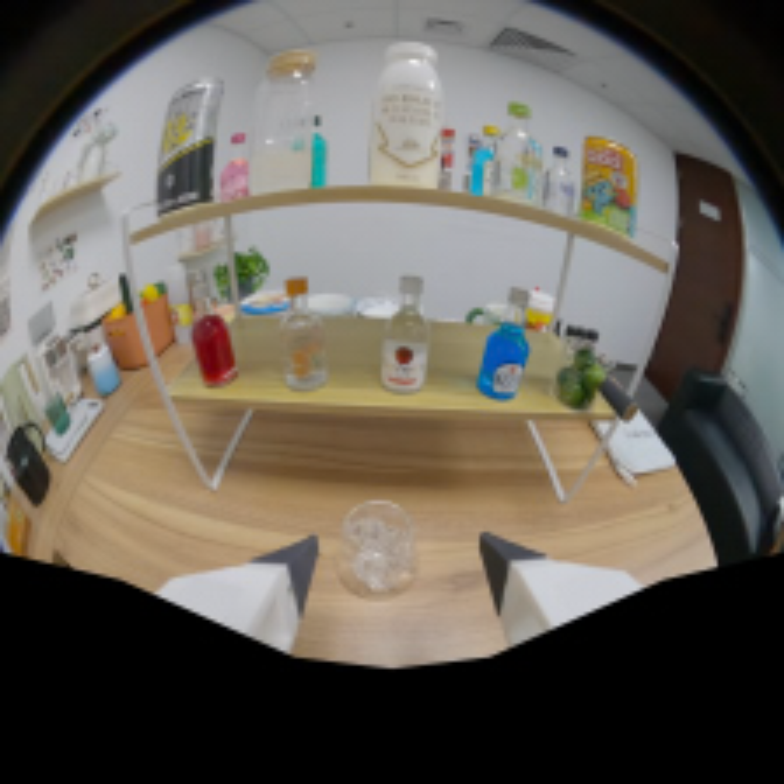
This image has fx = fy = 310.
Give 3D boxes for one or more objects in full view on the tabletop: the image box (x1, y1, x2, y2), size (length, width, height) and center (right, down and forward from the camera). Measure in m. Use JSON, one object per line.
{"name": "clear glass with ice", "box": [336, 500, 416, 598], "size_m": [0.075, 0.072, 0.077], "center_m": [-0.013, 0.155, 0.264]}

